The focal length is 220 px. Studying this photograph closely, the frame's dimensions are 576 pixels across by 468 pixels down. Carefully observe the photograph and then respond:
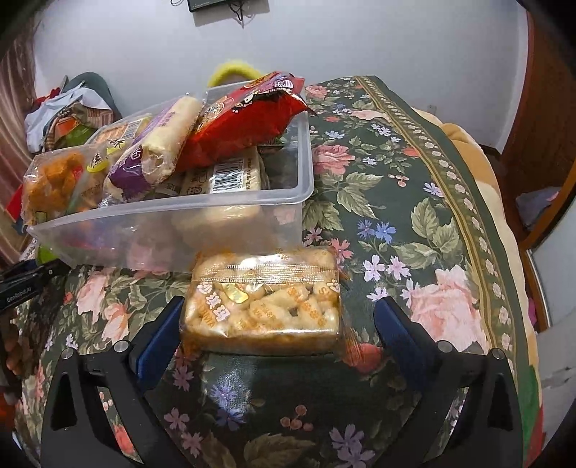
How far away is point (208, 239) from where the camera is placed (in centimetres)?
10.0

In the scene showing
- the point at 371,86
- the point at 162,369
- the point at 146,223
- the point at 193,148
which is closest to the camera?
the point at 162,369

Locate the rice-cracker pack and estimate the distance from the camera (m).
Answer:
(265, 301), 0.091 m

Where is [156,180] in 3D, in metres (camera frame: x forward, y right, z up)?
(0.091, -0.059, 0.028)

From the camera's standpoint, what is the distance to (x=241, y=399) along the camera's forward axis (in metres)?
0.087

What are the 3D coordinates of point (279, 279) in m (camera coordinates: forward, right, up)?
(0.095, -0.001, -0.018)

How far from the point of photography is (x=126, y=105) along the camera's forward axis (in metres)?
1.059

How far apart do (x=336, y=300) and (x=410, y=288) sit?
5.4 cm

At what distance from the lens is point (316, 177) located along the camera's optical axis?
0.574 feet

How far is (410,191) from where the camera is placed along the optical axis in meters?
0.149

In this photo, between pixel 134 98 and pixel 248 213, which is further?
pixel 134 98

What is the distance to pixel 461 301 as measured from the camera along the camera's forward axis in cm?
9.4

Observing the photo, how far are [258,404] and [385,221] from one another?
0.133 metres

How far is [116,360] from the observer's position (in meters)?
0.053

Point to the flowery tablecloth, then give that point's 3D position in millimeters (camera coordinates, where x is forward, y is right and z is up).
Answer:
[414,216], at (135, 93, 16)

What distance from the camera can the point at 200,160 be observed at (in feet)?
0.424

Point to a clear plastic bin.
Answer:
(230, 216)

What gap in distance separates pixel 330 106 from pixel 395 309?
1.097ft

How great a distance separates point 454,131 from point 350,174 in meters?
0.184
